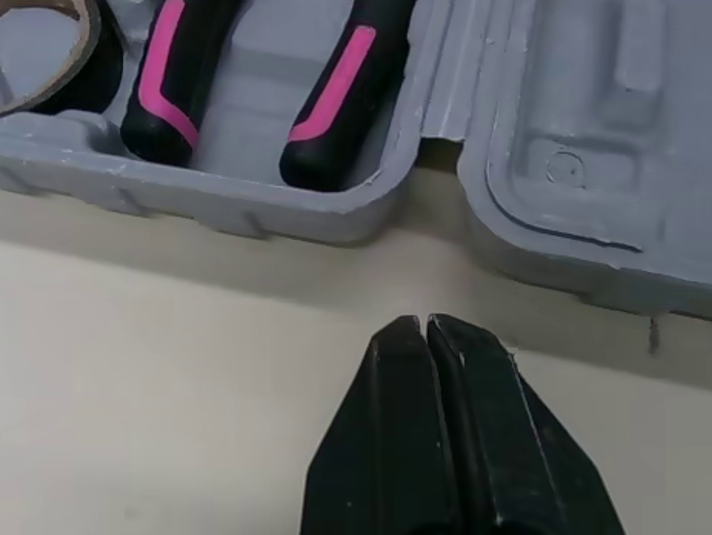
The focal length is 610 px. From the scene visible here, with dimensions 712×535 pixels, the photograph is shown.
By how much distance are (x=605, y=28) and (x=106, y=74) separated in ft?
0.344

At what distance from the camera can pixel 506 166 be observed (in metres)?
0.101

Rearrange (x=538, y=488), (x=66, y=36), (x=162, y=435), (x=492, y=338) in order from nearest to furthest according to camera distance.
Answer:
(x=538, y=488)
(x=492, y=338)
(x=162, y=435)
(x=66, y=36)

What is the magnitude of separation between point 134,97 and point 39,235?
37mm

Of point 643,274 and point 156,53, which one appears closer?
point 643,274

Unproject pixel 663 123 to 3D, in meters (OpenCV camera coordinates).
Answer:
(0.060, -0.028, 0.116)

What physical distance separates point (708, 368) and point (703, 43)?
6.7cm

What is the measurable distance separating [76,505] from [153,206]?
2.19 inches

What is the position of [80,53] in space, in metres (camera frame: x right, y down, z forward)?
(-0.057, -0.044, 0.126)

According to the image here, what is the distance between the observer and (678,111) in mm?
117

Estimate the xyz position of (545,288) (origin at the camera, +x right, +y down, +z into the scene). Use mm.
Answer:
(35, 4, 112)

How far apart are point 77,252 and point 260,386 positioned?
0.050 metres

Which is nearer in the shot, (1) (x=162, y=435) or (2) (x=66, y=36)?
(1) (x=162, y=435)

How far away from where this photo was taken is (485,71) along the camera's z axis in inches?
4.35

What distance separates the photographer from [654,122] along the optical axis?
11.6 centimetres

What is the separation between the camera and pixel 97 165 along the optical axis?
108mm

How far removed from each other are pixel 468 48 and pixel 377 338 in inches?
2.35

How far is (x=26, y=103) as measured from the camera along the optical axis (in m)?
0.122

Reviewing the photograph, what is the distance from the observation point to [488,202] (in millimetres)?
99

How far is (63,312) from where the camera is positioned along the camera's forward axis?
12.2cm

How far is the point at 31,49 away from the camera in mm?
135

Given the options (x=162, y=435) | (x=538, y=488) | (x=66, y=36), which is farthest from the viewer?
(x=66, y=36)

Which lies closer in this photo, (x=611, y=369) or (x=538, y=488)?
(x=538, y=488)
